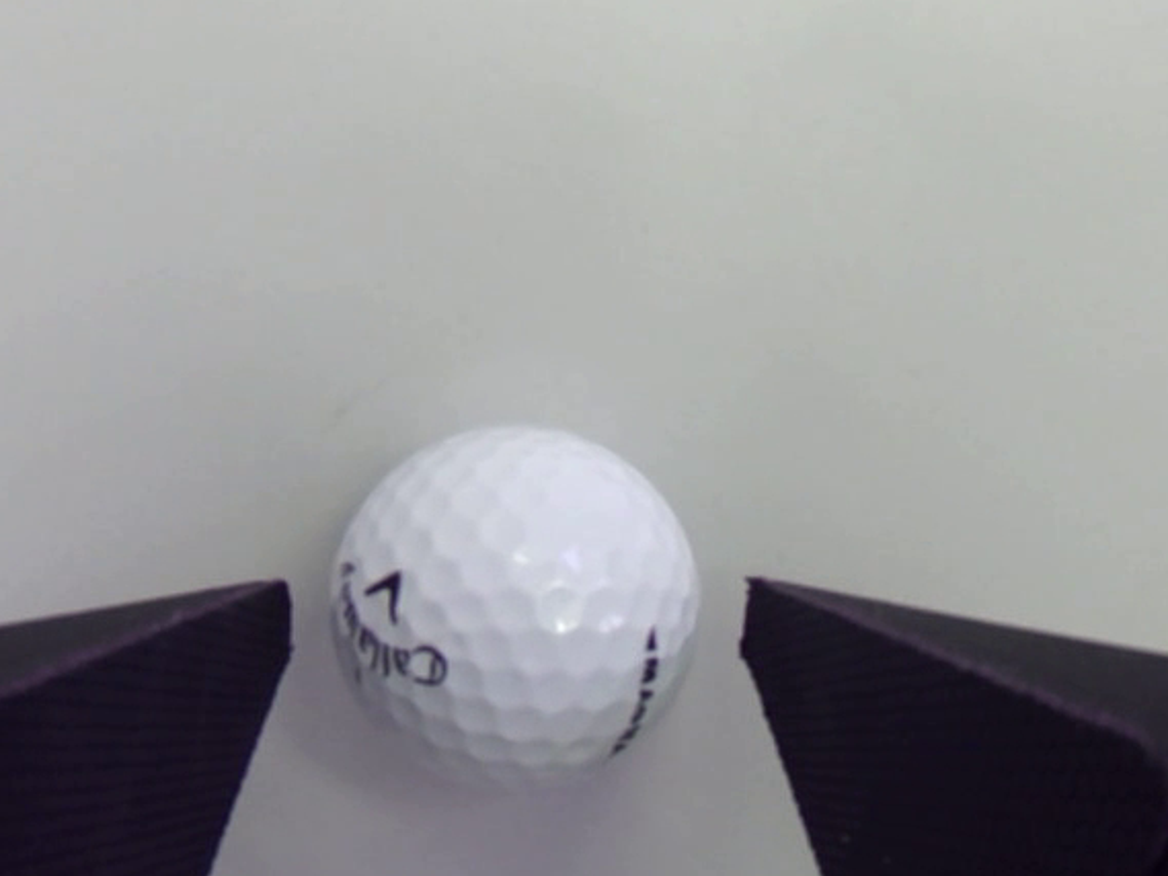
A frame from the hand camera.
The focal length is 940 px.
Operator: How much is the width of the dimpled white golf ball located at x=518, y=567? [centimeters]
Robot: around 3.9 centimeters
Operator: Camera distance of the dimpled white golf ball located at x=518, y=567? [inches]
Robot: around 3.5 inches
